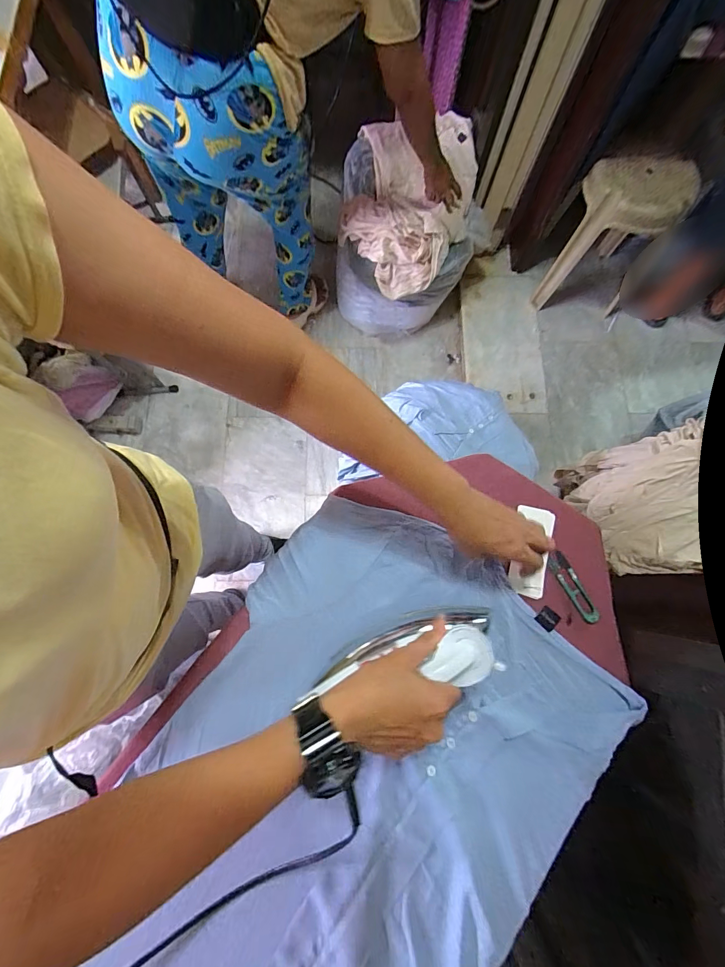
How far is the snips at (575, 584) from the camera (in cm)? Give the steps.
Opposite edges: (551, 554), (597, 622)
Actual size ≈ 10.8 cm
Size in pixels = √((597 − 551)² + (622 − 554)²) = 82 px
Focal length ≈ 390 px
Distance from the camera = focal length × actual size ÷ size in pixels = 390 × 10.8 ÷ 82 = 51.4 cm
